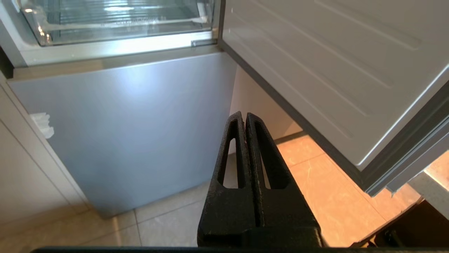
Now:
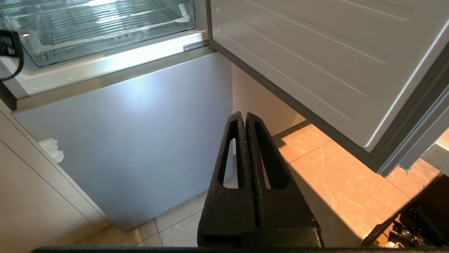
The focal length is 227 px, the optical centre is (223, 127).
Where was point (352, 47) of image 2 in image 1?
[360, 67]
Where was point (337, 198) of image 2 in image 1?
[318, 212]
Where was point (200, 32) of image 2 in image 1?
[210, 30]
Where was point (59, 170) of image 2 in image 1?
[46, 146]
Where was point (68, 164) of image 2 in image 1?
[56, 141]
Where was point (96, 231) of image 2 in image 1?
[73, 214]
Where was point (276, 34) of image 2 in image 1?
[287, 44]
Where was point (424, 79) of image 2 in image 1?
[424, 109]
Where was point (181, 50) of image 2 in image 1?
[189, 44]
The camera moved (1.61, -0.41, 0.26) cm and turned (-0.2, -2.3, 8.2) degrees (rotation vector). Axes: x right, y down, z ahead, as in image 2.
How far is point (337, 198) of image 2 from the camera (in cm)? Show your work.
Match in image 1: (318, 212)
Lens distortion: small
Corrected for the turn = (318, 212) rotated by (0.2, 2.3, -8.2) degrees = (340, 197)
Shift in x = 340 - 337 = 3 px, too small to triangulate
Estimated depth ~ 119.3 cm
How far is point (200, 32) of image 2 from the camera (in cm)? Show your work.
Match in image 1: (210, 30)
Lens distortion: small
Corrected for the turn = (210, 30) rotated by (0.2, 2.3, -8.2) degrees = (205, 32)
Shift in x = 205 - 200 = 5 px, too small to triangulate
Estimated depth ~ 72.3 cm
